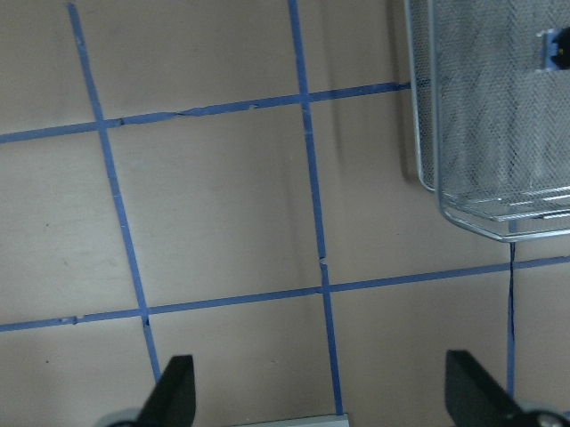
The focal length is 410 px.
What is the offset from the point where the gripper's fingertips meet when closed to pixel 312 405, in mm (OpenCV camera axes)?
(24, 212, 421)

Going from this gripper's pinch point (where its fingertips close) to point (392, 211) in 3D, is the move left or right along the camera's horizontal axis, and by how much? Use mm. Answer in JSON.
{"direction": "right", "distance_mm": 118}

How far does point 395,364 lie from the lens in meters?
0.567

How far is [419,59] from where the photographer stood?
18.31 inches

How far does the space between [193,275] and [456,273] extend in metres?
0.337

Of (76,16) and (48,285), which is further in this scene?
(48,285)

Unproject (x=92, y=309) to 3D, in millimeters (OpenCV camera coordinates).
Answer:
(-253, 125, 539)

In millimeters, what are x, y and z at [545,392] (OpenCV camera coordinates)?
(366, 254, 583)

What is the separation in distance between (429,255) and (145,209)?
0.360 m

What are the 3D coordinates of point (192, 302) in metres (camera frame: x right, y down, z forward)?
(-0.122, 0.116, 0.539)

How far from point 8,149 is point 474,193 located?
1.795 feet

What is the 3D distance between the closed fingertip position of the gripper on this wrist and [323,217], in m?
0.358

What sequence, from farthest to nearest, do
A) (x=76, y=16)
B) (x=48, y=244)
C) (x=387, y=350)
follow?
(x=387, y=350), (x=48, y=244), (x=76, y=16)

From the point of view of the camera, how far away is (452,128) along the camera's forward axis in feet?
1.522

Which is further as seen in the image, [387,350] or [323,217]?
[387,350]

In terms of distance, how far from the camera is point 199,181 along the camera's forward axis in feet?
1.636

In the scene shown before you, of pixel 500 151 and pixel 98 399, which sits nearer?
pixel 500 151

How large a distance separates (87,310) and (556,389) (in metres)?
0.654

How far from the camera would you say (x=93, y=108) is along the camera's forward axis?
18.72 inches

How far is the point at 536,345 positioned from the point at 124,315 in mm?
556

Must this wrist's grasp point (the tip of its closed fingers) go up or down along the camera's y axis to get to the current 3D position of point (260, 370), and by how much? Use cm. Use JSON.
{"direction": "down", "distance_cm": 15.7}

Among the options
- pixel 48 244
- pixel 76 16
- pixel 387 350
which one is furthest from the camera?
pixel 387 350

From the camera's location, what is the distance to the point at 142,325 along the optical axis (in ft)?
1.789

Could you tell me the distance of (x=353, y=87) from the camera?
0.475m

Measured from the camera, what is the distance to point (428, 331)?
21.84 inches

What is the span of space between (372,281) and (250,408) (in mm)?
251

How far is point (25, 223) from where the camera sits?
50.8 centimetres
